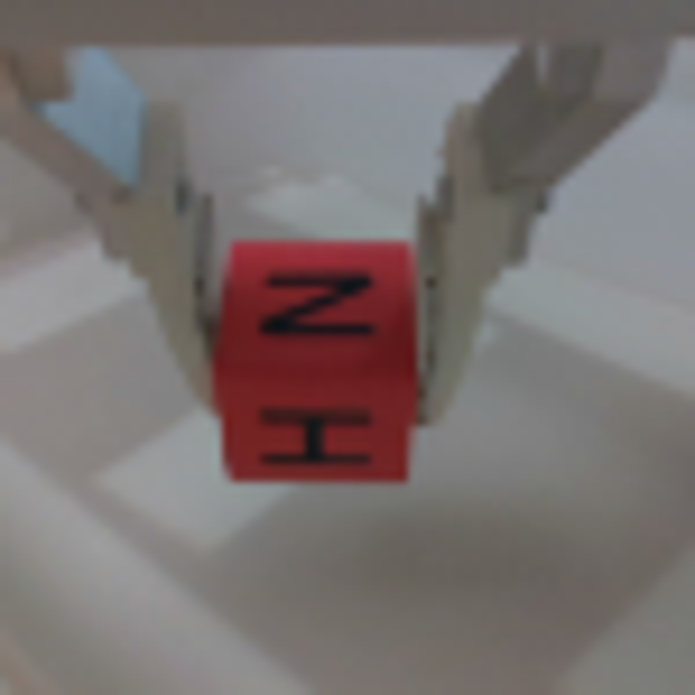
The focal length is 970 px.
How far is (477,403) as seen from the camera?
1.019ft

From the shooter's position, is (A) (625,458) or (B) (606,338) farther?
(B) (606,338)

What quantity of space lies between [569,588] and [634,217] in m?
0.164

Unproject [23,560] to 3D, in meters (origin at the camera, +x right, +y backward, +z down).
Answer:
(-0.088, -0.264, 0.058)

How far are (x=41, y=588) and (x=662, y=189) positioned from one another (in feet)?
0.805

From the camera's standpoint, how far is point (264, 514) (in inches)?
10.78

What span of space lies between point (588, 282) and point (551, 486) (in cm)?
11.5

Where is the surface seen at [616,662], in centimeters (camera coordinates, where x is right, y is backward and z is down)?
(6.3, -22.8, 7.4)

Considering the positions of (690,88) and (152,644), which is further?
(690,88)

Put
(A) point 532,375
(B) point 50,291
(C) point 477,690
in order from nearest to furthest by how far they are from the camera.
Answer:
(C) point 477,690
(A) point 532,375
(B) point 50,291

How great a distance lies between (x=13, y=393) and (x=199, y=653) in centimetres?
13.4

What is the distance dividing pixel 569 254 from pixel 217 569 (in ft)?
0.632

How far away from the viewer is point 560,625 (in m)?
0.237

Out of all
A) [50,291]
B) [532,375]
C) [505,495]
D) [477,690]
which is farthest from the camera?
[50,291]

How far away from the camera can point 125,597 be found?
9.87 inches

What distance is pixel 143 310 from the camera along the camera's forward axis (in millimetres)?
369

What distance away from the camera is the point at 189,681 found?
22.9cm

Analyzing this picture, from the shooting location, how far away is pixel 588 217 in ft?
1.210

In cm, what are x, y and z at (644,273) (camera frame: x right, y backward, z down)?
(10.9, -36.0, -2.7)

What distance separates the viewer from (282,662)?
23.1 centimetres

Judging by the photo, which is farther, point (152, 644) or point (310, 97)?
point (310, 97)

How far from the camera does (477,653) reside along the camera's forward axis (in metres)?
0.231

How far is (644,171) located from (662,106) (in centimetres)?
2.4
